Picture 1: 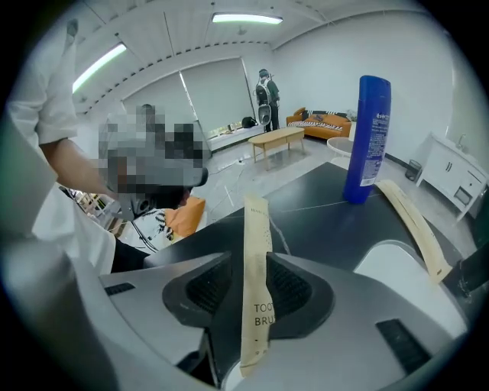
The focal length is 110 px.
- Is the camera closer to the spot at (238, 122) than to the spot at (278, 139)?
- No
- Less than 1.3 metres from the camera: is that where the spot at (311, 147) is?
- No
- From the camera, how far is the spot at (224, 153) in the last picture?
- 3.05 metres
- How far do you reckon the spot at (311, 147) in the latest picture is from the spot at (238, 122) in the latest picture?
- 2.44 metres
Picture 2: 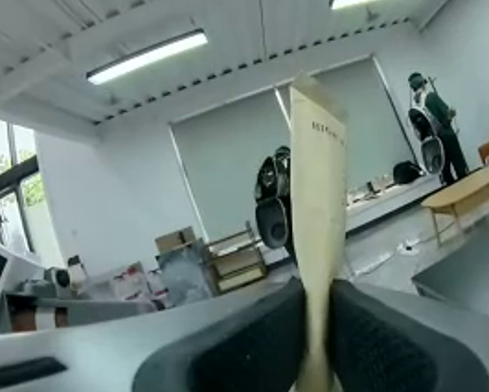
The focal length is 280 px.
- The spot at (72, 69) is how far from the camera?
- 2.61 metres
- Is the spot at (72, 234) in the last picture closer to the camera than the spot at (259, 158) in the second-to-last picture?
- No
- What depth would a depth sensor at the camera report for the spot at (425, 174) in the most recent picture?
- 3.75 metres
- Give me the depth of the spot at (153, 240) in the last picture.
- 4.39 metres
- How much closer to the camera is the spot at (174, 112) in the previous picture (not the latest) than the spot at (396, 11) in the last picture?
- 0.81 metres
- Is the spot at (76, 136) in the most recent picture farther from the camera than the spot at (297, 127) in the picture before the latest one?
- Yes
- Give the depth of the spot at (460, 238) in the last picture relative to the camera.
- 2.04 metres
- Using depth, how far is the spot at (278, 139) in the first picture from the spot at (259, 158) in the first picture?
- 0.72 metres
